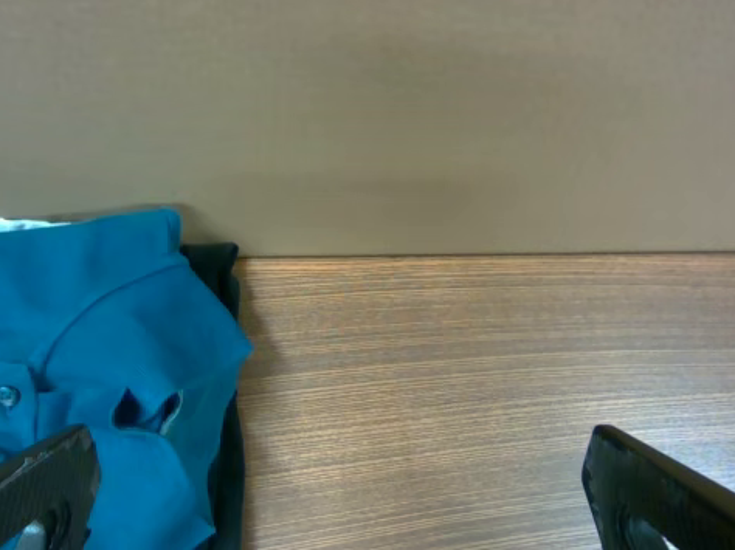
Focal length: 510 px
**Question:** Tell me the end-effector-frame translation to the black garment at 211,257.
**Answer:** Go 10.8 cm left, 9.7 cm down and 29.9 cm forward.

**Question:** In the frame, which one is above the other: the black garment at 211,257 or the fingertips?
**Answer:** The black garment at 211,257 appears above the fingertips in the frame.

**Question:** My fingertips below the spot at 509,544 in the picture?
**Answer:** No.

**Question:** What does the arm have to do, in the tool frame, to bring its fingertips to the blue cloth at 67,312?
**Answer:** In the end effector's own frame, reaching the blue cloth at 67,312 takes a move of 15.3 cm left, 7.0 cm down and 16.7 cm forward.

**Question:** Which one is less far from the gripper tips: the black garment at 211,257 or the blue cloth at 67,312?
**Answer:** The blue cloth is nearer.

